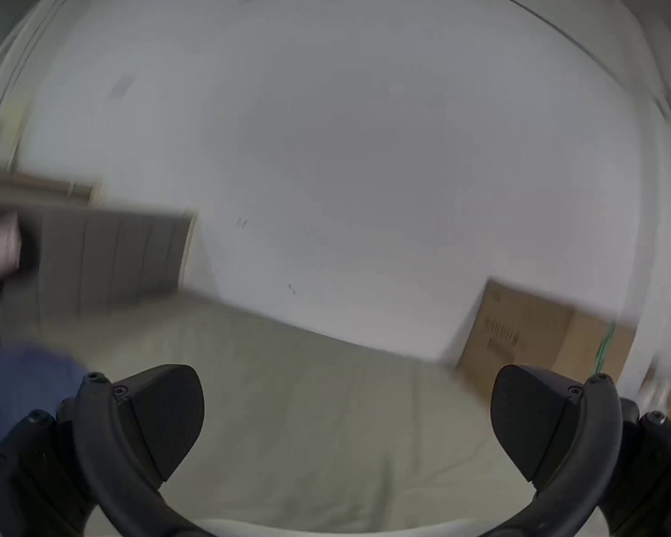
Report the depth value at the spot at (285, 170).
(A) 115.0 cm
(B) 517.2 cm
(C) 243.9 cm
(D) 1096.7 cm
A
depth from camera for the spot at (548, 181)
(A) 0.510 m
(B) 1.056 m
B
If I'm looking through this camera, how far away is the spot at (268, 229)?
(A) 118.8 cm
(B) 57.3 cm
A
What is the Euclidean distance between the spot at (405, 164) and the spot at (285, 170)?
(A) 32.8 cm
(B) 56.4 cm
B
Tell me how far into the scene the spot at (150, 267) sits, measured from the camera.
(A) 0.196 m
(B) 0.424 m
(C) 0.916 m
C
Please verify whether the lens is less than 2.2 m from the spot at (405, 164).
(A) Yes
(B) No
A
